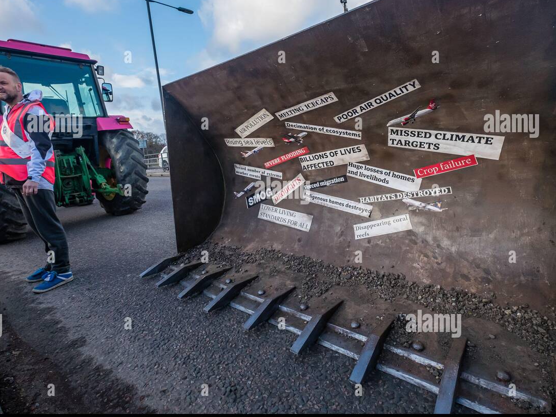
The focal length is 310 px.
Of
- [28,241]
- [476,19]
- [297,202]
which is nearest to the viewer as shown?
[476,19]

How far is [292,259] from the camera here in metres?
2.33

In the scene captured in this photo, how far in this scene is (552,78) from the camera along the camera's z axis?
1.34 meters

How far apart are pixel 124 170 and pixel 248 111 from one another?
363cm

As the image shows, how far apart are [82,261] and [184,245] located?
132 cm

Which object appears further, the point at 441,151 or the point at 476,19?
the point at 441,151

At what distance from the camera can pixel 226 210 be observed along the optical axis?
2.98 metres

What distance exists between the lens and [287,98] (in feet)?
6.98

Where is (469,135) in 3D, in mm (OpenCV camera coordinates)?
(1038, -396, 1670)

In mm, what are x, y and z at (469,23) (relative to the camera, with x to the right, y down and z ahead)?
(829, -800, 1339)

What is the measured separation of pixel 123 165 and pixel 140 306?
3.76m

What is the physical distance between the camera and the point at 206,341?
5.38ft

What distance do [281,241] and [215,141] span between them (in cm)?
112

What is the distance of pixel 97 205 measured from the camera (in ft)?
25.3

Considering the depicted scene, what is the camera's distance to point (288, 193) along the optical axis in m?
2.56

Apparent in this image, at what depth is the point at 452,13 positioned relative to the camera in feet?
4.38

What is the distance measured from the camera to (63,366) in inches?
61.5

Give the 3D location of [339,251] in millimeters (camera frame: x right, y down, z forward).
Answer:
(440, 309, 2191)

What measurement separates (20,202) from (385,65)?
318 centimetres

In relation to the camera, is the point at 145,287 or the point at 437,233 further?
the point at 145,287

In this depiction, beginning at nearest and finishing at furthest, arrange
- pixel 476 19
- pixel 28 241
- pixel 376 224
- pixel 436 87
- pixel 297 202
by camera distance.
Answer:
pixel 476 19, pixel 436 87, pixel 376 224, pixel 297 202, pixel 28 241

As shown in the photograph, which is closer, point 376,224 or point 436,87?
point 436,87

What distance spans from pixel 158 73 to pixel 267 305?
13.1 meters
